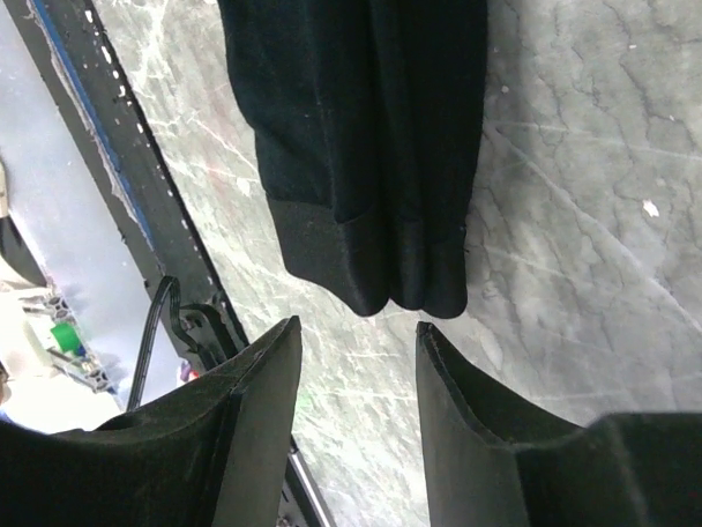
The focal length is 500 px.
What is the separation between the fingertips and the black fabric at pixel (359, 67)? Report lengths in centimetres. A rough figure will do. Reply in plain English.
The fingertips are 7 cm from the black fabric at pixel (359, 67).
